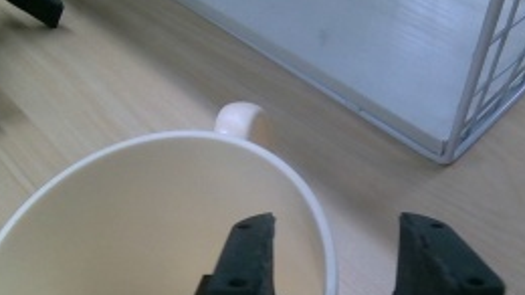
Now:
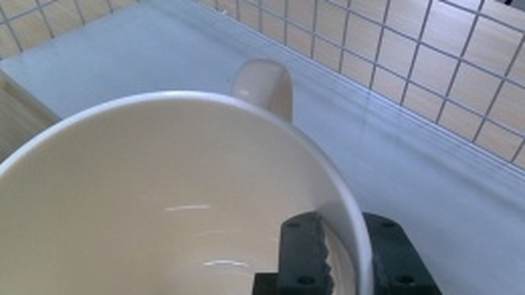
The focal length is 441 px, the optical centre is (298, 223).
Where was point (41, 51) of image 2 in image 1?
out of view
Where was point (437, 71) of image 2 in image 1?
out of view
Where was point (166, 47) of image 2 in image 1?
out of view
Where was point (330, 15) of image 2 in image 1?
out of view
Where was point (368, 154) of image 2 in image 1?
out of view
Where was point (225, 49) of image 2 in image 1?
out of view
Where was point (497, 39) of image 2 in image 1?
out of view
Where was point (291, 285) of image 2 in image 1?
on the gripper
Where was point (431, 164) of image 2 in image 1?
out of view
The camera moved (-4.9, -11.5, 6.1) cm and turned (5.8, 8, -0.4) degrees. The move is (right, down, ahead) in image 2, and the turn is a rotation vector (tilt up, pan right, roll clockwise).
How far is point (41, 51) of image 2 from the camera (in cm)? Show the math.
In image 1: out of view, so can't triangulate
Depth by eye ≈ 31.4 cm
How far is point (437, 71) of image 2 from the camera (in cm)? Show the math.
In image 1: out of view, so can't triangulate
Depth by eye ≈ 33.2 cm
